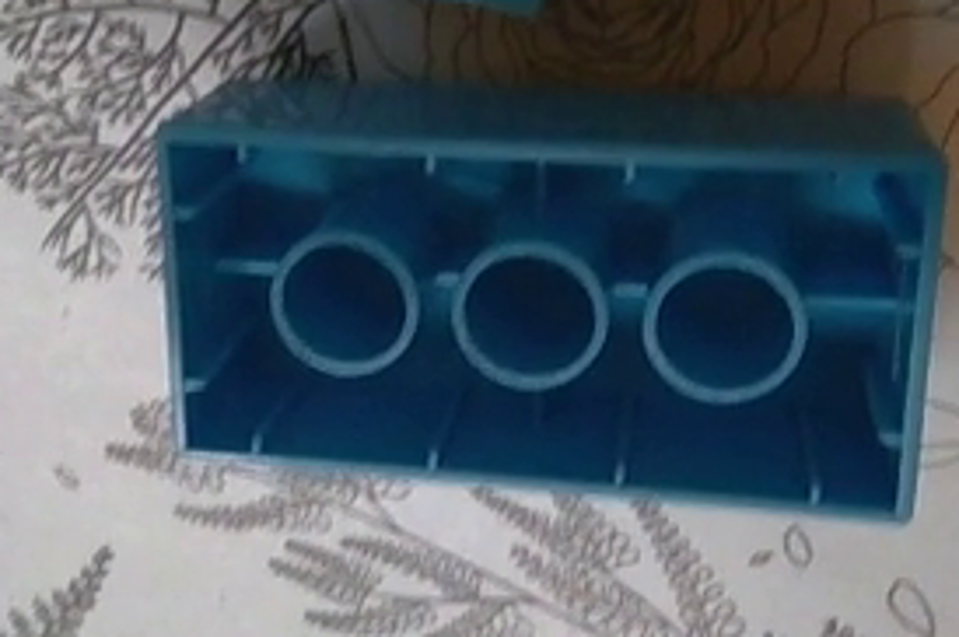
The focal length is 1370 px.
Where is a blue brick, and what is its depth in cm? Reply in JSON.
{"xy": [666, 295], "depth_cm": 11.5}
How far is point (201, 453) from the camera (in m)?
0.123
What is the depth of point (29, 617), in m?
0.163
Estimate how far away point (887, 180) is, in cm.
10.9
